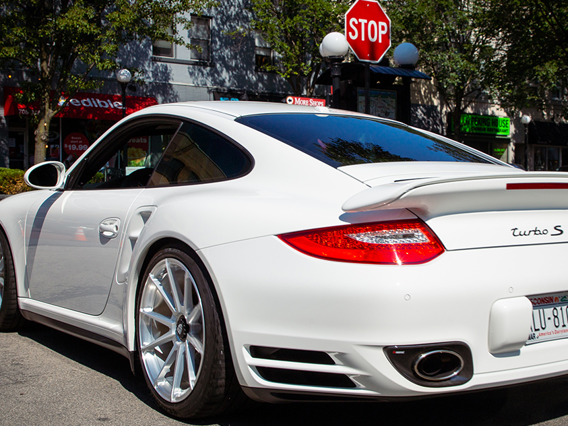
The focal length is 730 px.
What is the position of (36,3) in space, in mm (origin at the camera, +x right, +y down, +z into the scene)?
(-7102, -6026, 21256)

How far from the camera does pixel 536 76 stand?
29.0m

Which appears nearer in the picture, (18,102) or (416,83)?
(18,102)

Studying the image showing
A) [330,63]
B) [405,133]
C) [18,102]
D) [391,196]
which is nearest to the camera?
[391,196]

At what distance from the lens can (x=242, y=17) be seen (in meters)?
28.6

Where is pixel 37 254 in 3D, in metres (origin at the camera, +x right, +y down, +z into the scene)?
(-1.46, 0.24, 4.41)

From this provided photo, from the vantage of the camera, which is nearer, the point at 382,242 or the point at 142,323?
the point at 382,242

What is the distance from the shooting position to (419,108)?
3347 cm

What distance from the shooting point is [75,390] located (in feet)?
12.0

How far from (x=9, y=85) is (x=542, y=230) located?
2436 centimetres

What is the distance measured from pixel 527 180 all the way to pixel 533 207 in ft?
0.55

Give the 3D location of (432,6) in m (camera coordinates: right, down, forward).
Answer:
(6.10, -8.46, 29.49)

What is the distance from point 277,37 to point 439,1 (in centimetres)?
730

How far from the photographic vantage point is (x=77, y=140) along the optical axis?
1012 inches

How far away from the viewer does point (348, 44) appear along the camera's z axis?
1037cm

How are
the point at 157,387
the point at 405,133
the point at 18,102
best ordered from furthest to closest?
the point at 18,102 > the point at 405,133 > the point at 157,387

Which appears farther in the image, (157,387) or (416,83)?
(416,83)

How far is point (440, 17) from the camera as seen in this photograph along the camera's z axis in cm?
2958

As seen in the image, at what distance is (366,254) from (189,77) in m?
26.0

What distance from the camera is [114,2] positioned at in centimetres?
2159

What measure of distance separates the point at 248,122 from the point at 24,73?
23090mm

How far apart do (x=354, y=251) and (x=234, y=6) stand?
2712 cm

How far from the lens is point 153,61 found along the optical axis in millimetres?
26932
